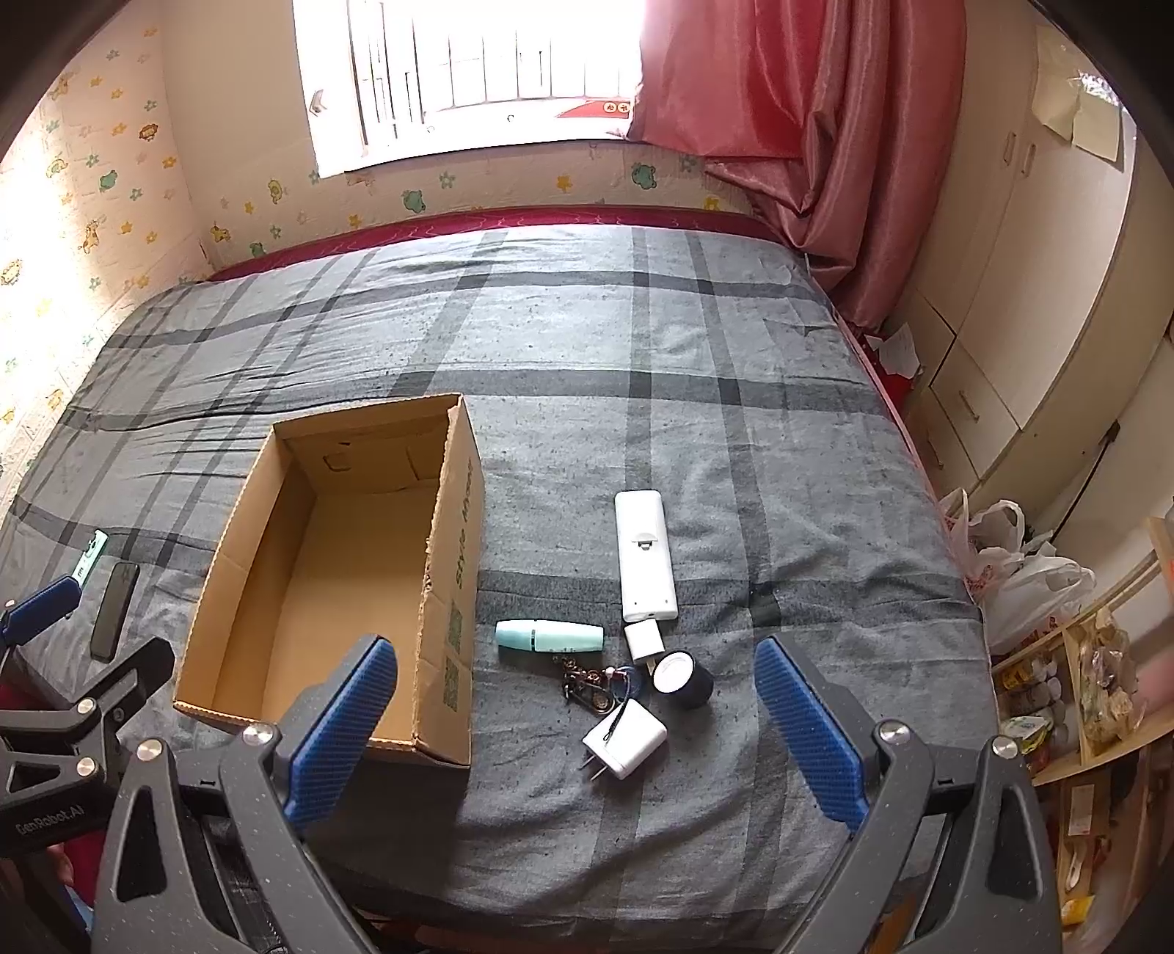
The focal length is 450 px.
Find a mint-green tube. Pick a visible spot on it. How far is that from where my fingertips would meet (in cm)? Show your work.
Where the fingertips would meet: pixel (582, 633), depth ≈ 12.9 cm
Mint-green tube: pixel (549, 637), depth ≈ 35.1 cm
Ahead = object depth - fingertip depth = 35.1 - 12.9 = 22.2 cm
Right of the fingertips ≈ -2.5 cm
Down from the fingertips ≈ 6.6 cm
Total distance = √(ahead² + right² + down²) = √(22.2² + (-2.5)² + 6.6²) = 23.3 cm
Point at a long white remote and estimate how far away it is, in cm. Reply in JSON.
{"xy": [644, 553], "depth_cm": 40.0}
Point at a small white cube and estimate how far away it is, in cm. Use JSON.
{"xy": [644, 641], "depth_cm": 34.5}
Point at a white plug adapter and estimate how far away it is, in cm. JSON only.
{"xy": [624, 738], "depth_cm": 29.5}
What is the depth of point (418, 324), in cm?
66.9
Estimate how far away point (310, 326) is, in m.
0.71
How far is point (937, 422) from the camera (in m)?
0.98
